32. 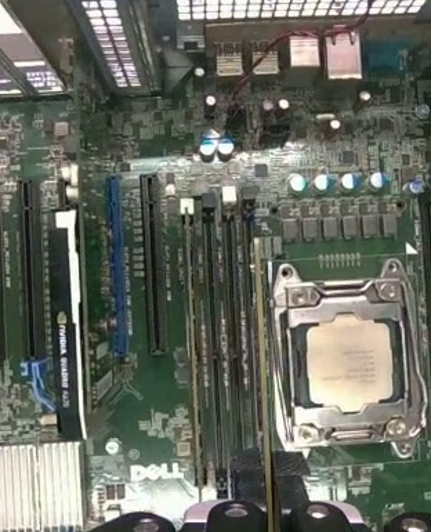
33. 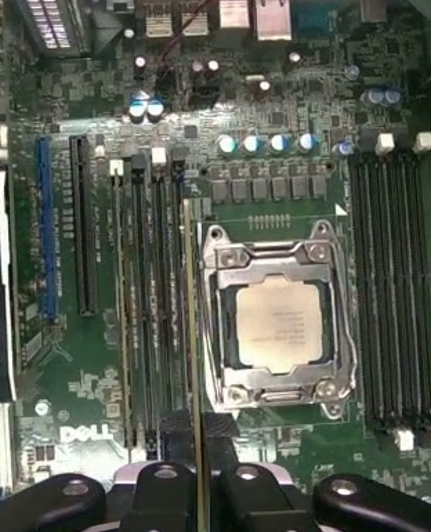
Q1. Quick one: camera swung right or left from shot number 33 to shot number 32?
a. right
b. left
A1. b

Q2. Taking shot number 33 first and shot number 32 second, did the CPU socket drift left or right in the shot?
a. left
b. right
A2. b

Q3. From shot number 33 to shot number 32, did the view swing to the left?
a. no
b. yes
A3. b

